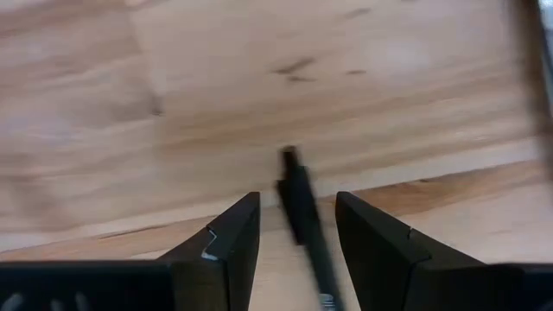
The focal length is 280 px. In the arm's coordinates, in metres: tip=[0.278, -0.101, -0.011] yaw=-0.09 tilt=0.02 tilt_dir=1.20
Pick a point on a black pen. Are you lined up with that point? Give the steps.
Black pen: pixel (304, 226)
Where the gripper would land: (304, 206)
Error right in the image ≈ 0.000 m
Error up in the image ≈ -0.008 m
Image right, in the arm's axes = (cos(yaw), sin(yaw)) = (cos(-0.09), sin(-0.09)) = (0.996, -0.090)
Image up, in the arm's axes = (-sin(yaw), cos(yaw)) = (0.090, 0.996)
Move = error right × image right + error up × image up = 0.000 × (0.996, -0.090) + (-0.008) × (0.090, 0.996) = (-0.001, -0.008) m
Goal = tip + move = (0.278, -0.101) + (-0.001, -0.008) = (0.277, -0.109) m
Distance to move = √((-0.001)² + (-0.008)²) = 0.008 m
Lined up (within 0.02 m)? 0.008 < 0.02, so yes
